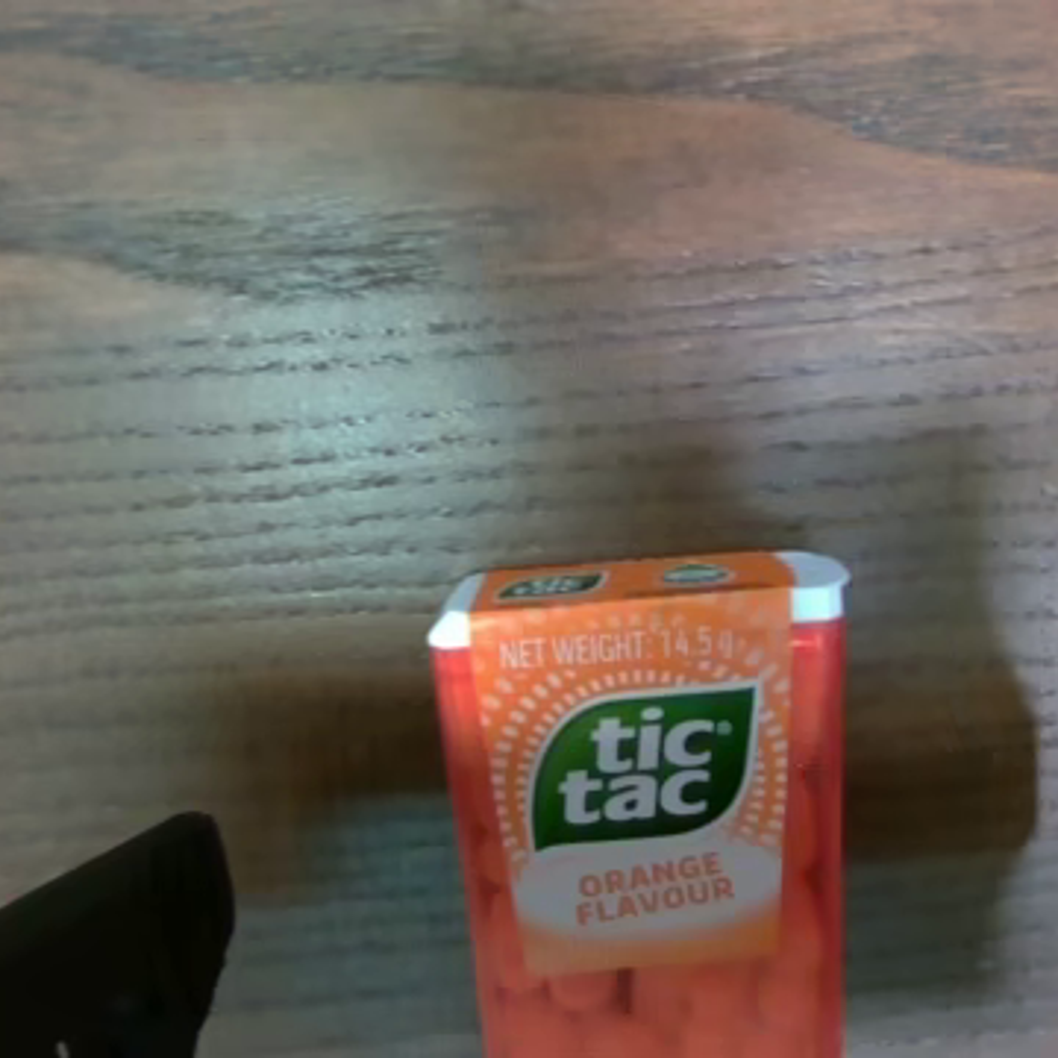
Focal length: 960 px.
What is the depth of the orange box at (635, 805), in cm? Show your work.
Actual size ≈ 3.7 cm
Edge pixels: (456, 805), (839, 805)
Size in the image = 839 - 456 = 383 px
Depth = focal length · actual size / size in the image = 960 · 3.7 / 383 = 9.3 cm
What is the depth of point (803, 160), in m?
0.097
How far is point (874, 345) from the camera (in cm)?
10.1
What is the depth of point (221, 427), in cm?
9.9
